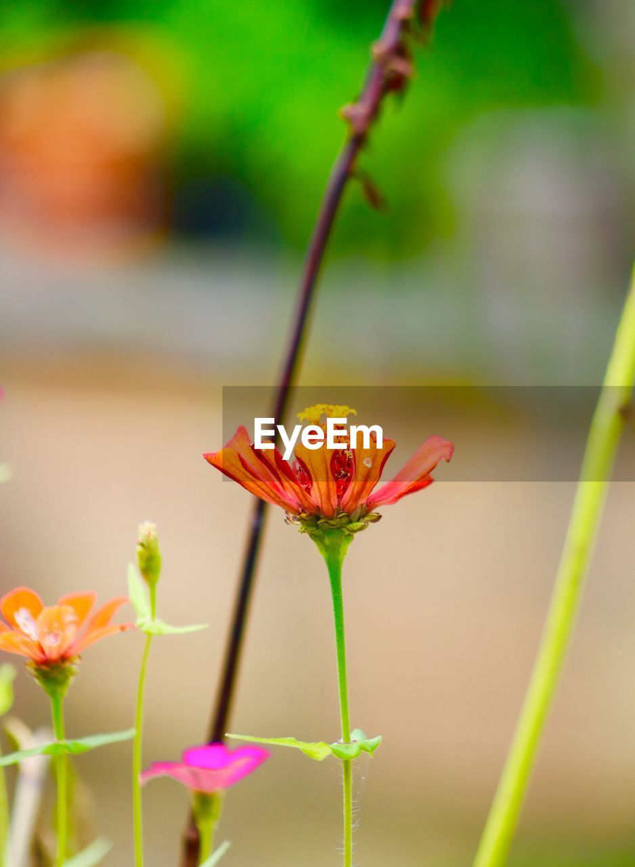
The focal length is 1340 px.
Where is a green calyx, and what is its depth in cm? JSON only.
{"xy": [333, 523], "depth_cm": 30.3}
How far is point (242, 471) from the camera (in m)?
0.29
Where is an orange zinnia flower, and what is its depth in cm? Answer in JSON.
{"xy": [327, 475], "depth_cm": 30.5}
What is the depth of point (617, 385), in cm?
39.1
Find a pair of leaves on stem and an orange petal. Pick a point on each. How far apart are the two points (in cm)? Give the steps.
Pair of leaves on stem: pixel (322, 746), depth ≈ 29.8 cm
Orange petal: pixel (251, 471), depth ≈ 28.6 cm
Offset across the image ≈ 6.3 cm
Depth offset = 29.8 - 28.6 = 1.2 cm
Distance = √(offset across the image² + depth offset²) = √(6.3² + 1.2²) = 6.4 cm
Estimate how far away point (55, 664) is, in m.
0.33
